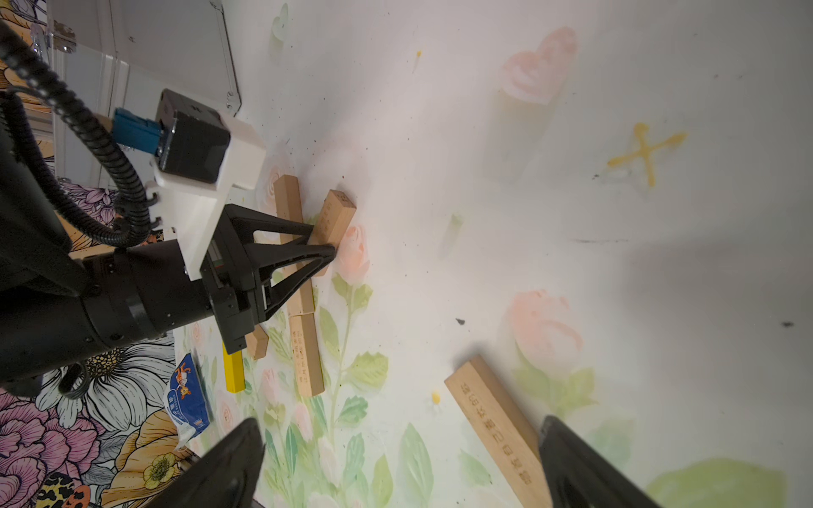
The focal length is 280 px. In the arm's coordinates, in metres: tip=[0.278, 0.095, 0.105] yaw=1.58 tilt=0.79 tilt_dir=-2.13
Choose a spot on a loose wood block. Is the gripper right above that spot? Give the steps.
Loose wood block: pixel (496, 426)
Where the gripper would land: (507, 347)
Gap right in the picture ≈ 0.001 m
Gap up in the picture ≈ -0.039 m
Picture right, in the arm's axes = (cos(yaw), sin(yaw)) = (cos(1.58), sin(1.58)) = (-0.009, 1.000)
Picture up, in the arm's axes = (-sin(yaw), cos(yaw)) = (-1.000, -0.009)
Move = gap right * picture right + gap up * picture up = 0.001 * (-0.009, 1.000) + (-0.039) * (-1.000, -0.009) = (0.039, 0.001) m
New position = tip + move = (0.278, 0.095) + (0.039, 0.001) = (0.317, 0.096) m
Distance to move = sqrt(0.039^2 + 0.001^2) = 0.039 m
Lined up (within 0.02 m)? 0.039 >= 0.02, so no
